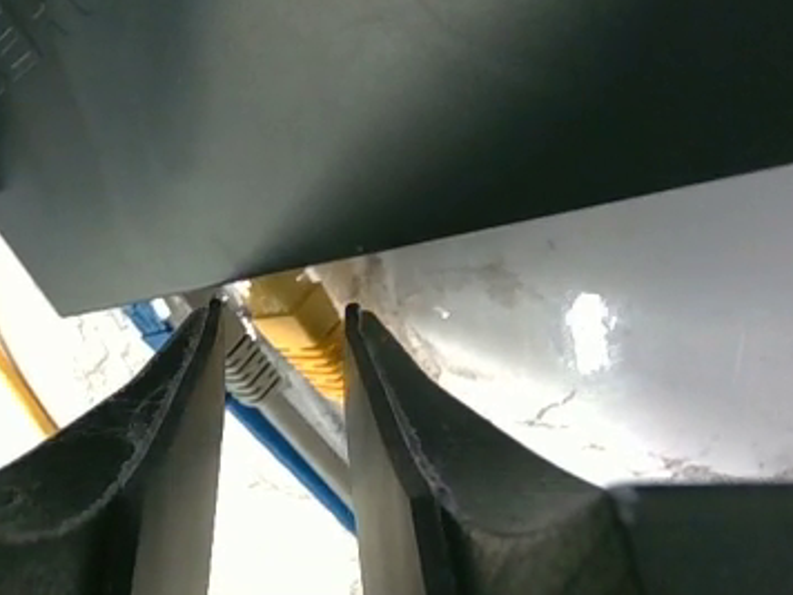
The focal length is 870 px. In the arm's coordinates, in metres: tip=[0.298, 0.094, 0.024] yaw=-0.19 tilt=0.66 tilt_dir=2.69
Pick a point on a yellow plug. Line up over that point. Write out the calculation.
Yellow plug: at (308, 317)
Going straight down, the gripper lands at: (289, 325)
Gap right in the picture ≈ 0.003 m
Gap up in the picture ≈ 0.002 m
Picture right, in the arm's axes = (cos(yaw), sin(yaw)) = (cos(-0.19), sin(-0.19)) = (0.982, -0.189)
Picture up, in the arm's axes = (-sin(yaw), cos(yaw)) = (0.189, 0.982)
Move = gap right × picture right + gap up × picture up = 0.003 × (0.982, -0.189) + 0.002 × (0.189, 0.982) = (0.003, 0.001) m
Target = tip + move = (0.298, 0.094) + (0.003, 0.001) = (0.301, 0.095) m
Distance to move = √(0.003² + 0.001²) = 0.003 m
Lined up already (within 0.02 m)? 0.003 < 0.02, so yes
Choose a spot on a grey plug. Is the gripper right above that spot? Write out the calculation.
Grey plug: at (252, 371)
Going straight down, the gripper lands at: (289, 325)
Gap right in the picture ≈ -0.010 m
Gap up in the picture ≈ -0.020 m
Picture right, in the arm's axes = (cos(yaw), sin(yaw)) = (cos(-0.19), sin(-0.19)) = (0.982, -0.189)
Picture up, in the arm's axes = (-sin(yaw), cos(yaw)) = (0.189, 0.982)
Move = gap right × picture right + gap up × picture up = -0.010 × (0.982, -0.189) + (-0.020) × (0.189, 0.982) = (-0.014, -0.018) m
Target = tip + move = (0.298, 0.094) + (-0.014, -0.018) = (0.284, 0.076) m
Distance to move = √((-0.014)² + (-0.018)²) = 0.023 m
Lined up (within 0.02 m)? 0.023 ≥ 0.02, so no
